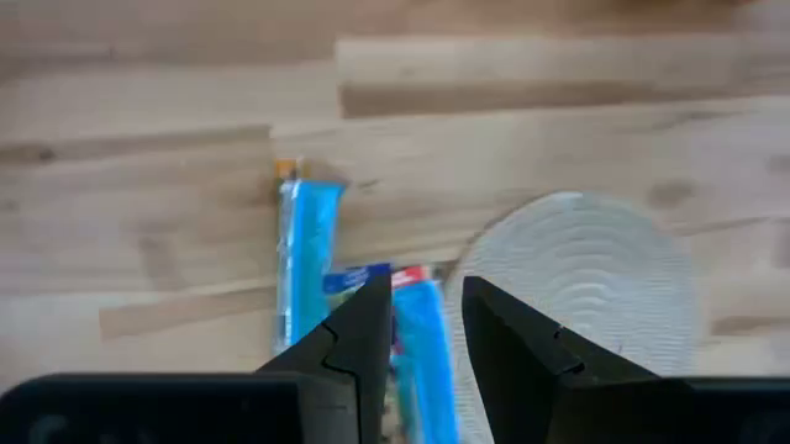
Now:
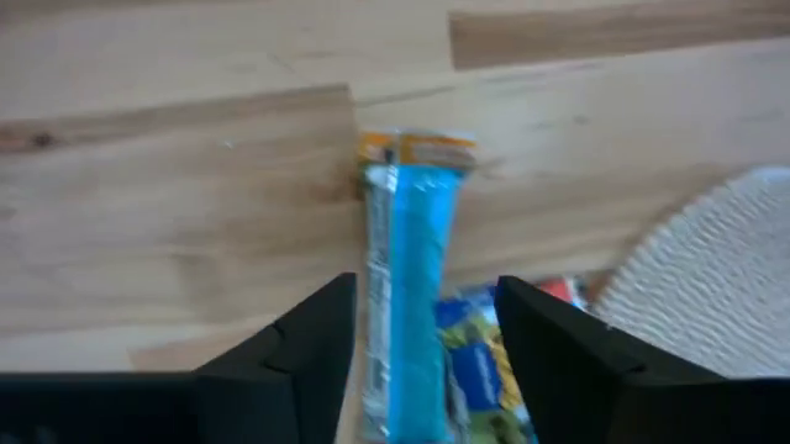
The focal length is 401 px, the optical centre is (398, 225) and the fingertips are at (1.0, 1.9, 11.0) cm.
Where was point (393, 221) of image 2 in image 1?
[293, 218]
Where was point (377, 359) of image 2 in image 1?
[282, 315]
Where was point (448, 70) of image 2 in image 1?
[338, 119]
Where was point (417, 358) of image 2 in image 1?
[310, 313]
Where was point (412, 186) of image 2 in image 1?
[306, 196]
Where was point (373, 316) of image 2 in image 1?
[280, 285]
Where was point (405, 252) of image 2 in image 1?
[301, 239]
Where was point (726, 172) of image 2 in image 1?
[535, 194]
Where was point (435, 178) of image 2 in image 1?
[322, 190]
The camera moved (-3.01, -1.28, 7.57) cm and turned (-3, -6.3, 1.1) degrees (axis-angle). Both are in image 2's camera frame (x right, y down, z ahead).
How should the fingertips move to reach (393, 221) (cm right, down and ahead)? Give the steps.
Match in image 1: (293, 218)
Lens distortion: small
Corrected for the turn = (293, 218) rotated by (3, 6.3, -1.1) degrees = (339, 199)
Parallax in x = 339 - 393 = -54 px
Pixels from centre = 339 - 398 = -59 px
Depth = (focal length × move right - pixels from centre × move ahead) / parallax = (401 × (-3.01) - (-59) × 7.57) / (-54) = (-1207.01 - (-446.63)) / (-54) = -760.38 / (-54) = 14.1 cm
Right of the camera = (x - centre x) × depth / focal length = (393 - 398) × 14.1 / 401 = -0.2 cm
Down from the camera = (y - centre y) × depth / focal length = (221 - 225) × 14.1 / 401 = -0.1 cm
Offset = (right, down, depth) - fingertips = (-0.2, -0.1, 14.1) - (1.0, 1.9, 11.0) = (-1.2, -2.0, 3.1) cm
If I closed now, would that point be between the fingertips? no
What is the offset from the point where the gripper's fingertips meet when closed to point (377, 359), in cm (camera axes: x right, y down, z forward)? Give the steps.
Match in image 1: (282, 315)
Lens distortion: small
Corrected for the turn = (282, 315) rotated by (3, 6.3, -1.1) degrees = (331, 293)
Parallax in y = 293 - 359 = -66 px
Pixels from centre = 293 - 225 = 68 px
Depth = (focal length × move down - pixels from centre × move ahead) / parallax = (401 × (-1.28) - 68 × 7.57) / (-66) = (-513.28 - 514.76) / (-66) = -1028.04 / (-66) = 15.6 cm
Right of the camera = (x - centre x) × depth / focal length = (377 - 398) × 15.6 / 401 = -0.8 cm
Down from the camera = (y - centre y) × depth / focal length = (359 - 225) × 15.6 / 401 = 5.2 cm
Offset = (right, down, depth) - fingertips = (-0.8, 5.2, 15.6) - (1.0, 1.9, 11.0) = (-1.8, 3.3, 4.6) cm
If I closed now, would that point be between the fingertips? no
